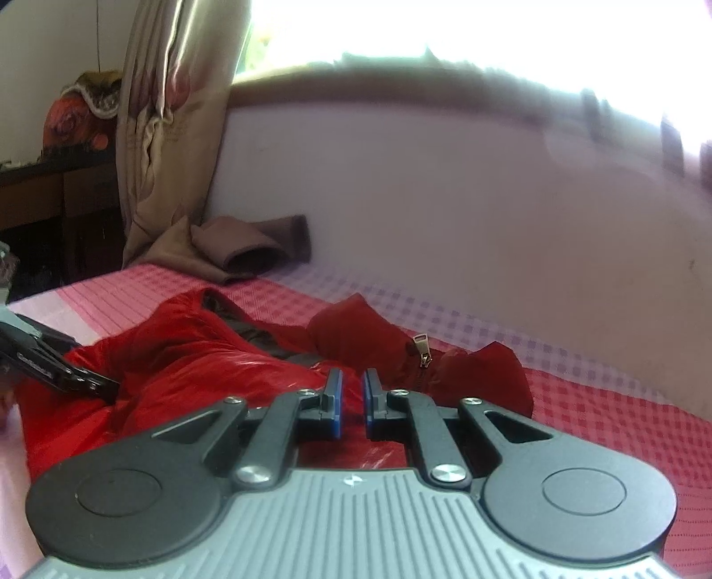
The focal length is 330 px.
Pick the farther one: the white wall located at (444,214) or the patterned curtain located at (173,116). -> the patterned curtain
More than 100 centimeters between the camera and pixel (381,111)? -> no
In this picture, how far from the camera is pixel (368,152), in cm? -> 53.3 centimeters
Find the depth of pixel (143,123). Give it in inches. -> 24.1 inches
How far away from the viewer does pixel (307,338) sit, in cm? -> 32.5 centimeters
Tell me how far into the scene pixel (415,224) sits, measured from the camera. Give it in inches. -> 20.5 inches
